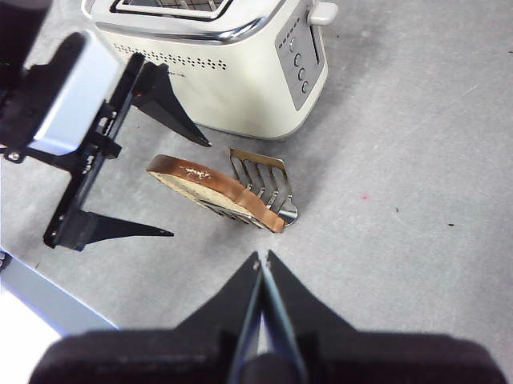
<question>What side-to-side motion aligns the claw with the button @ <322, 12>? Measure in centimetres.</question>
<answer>right by 6.1 centimetres</answer>
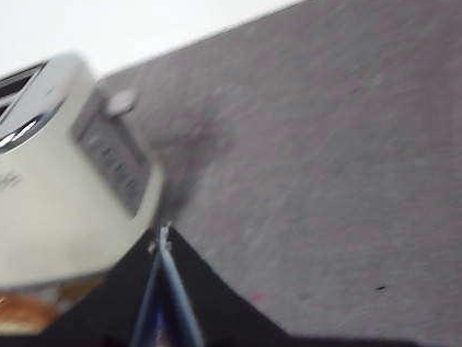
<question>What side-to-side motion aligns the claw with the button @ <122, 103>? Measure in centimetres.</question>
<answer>left by 3.5 centimetres</answer>
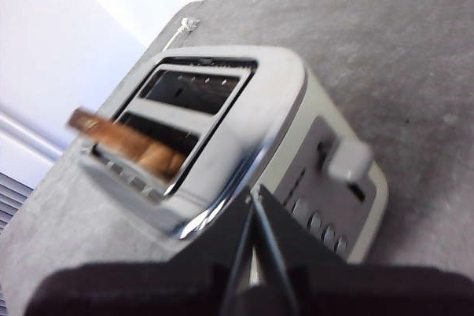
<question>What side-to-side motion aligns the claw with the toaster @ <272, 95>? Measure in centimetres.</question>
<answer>right by 1.0 centimetres</answer>
